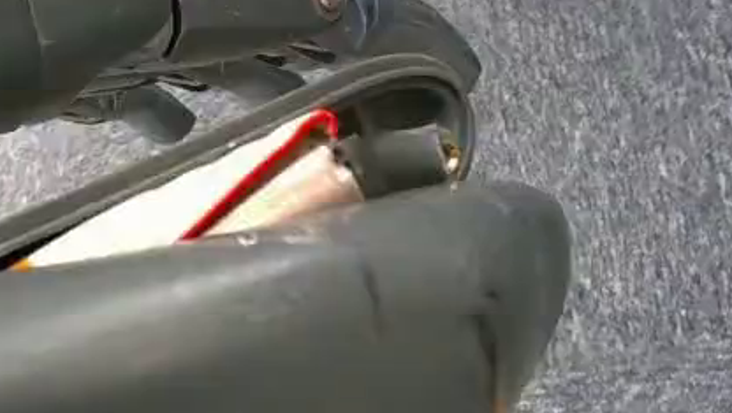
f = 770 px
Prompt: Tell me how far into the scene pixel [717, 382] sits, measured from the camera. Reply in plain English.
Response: Along the camera's viewing axis, pixel [717, 382] is 0.361 m out.

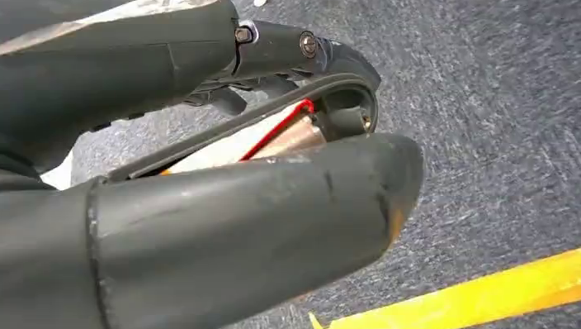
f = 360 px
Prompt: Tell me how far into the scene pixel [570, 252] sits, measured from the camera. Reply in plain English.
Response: Along the camera's viewing axis, pixel [570, 252] is 0.309 m out.

